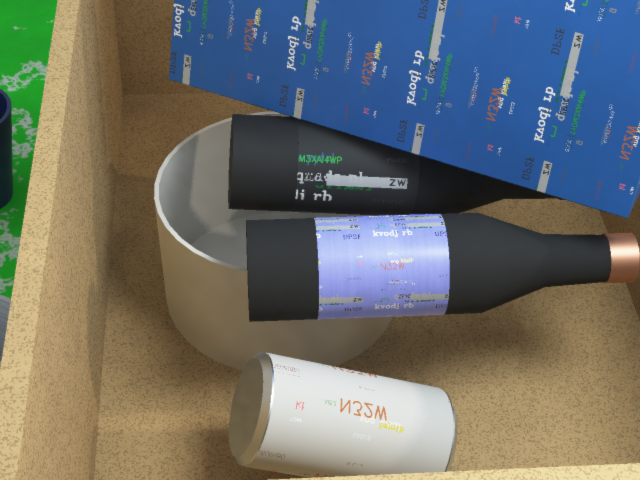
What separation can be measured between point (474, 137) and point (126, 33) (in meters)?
0.403

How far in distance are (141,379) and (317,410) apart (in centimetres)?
17.4

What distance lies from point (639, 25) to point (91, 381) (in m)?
0.385

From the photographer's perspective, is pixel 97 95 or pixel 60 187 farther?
pixel 97 95

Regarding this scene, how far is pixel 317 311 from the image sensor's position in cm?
72.1

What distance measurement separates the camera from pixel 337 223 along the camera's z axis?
724mm

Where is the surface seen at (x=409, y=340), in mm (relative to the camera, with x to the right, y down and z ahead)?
(62, 69, 859)

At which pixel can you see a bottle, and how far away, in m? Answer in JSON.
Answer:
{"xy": [346, 174], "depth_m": 0.764}

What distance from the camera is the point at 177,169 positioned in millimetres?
864

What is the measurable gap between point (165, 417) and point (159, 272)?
0.446ft

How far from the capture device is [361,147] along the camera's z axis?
766mm

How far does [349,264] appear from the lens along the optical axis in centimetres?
71.0

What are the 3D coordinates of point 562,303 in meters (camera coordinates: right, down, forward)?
(0.173, 0.045, 0.889)

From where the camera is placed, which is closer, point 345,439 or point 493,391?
point 345,439

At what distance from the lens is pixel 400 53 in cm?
72.3

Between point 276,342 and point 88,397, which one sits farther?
point 276,342

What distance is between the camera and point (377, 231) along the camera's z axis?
71.9 centimetres

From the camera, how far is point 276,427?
0.689m
